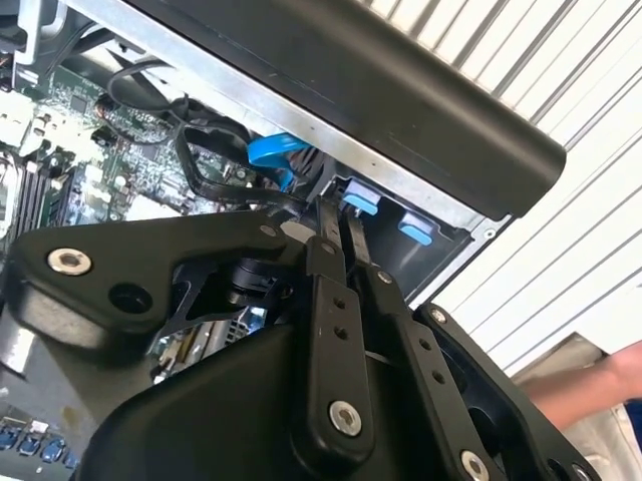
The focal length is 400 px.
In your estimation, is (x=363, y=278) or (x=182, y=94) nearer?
(x=363, y=278)

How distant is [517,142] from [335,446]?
137 millimetres

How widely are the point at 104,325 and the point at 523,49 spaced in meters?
0.316

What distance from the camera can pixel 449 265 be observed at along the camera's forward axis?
7.39 inches

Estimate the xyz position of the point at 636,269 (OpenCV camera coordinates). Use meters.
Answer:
(0.312, 0.030, 0.387)

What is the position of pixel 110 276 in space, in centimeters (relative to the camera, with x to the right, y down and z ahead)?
(-3.8, 0.7, 7.2)

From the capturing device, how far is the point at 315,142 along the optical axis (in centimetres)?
15.4

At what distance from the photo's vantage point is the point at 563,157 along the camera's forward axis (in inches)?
6.19

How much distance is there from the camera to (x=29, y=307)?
0.064 m

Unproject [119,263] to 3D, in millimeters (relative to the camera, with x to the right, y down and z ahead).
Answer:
(-39, 5, 77)

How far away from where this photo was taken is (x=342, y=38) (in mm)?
134

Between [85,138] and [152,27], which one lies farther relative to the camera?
[85,138]

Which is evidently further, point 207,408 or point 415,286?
point 415,286

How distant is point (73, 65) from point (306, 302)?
0.308 m

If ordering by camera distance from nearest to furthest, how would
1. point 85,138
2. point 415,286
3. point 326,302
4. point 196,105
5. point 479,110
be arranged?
point 326,302, point 479,110, point 415,286, point 196,105, point 85,138

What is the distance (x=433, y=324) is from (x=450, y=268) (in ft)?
0.258

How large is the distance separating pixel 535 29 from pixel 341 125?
8.32 inches

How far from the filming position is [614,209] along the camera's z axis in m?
0.347

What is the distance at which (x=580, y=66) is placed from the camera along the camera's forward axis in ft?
0.927

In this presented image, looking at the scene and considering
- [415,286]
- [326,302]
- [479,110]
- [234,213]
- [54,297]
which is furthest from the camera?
[415,286]

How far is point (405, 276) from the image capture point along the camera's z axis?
22.8 cm

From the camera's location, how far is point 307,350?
0.259 ft

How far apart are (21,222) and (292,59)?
347 millimetres
